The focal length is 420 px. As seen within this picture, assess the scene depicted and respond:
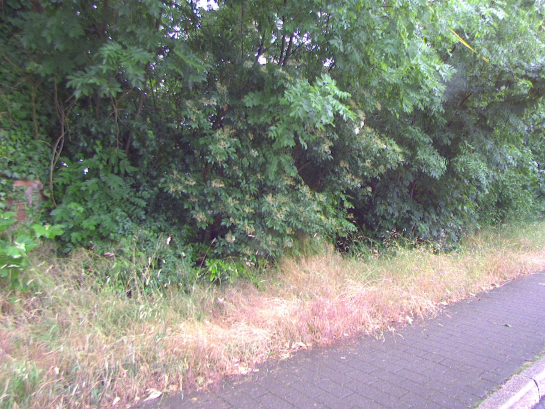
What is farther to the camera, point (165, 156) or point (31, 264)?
point (165, 156)

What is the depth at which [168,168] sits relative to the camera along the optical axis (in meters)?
4.74

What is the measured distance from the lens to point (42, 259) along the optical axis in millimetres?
4045

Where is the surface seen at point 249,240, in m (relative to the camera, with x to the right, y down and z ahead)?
(-0.27, 0.41, 5.13)

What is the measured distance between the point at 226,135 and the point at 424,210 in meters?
5.48

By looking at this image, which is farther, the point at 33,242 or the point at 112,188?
the point at 112,188

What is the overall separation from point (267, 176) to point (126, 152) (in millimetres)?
1630

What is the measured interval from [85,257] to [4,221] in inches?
32.1

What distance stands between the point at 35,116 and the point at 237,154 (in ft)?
6.88

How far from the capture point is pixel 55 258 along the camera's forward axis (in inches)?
163

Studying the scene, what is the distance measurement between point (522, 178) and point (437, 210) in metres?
4.87

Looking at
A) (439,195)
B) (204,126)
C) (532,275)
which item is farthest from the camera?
(439,195)

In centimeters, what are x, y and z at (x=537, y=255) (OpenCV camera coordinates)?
(571, 104, 917)

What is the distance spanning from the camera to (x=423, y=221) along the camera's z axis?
7.78 meters

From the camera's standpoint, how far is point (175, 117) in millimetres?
4569

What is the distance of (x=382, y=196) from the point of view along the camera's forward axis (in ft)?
25.0

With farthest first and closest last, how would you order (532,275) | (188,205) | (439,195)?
(439,195) → (532,275) → (188,205)

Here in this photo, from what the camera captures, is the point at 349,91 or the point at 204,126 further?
the point at 204,126

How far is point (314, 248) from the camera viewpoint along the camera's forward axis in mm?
6249

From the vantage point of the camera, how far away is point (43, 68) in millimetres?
3670

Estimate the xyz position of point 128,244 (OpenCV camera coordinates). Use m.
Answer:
(-1.43, 0.38, 4.21)

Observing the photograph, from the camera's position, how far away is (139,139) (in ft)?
14.9

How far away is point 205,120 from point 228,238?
4.26 feet
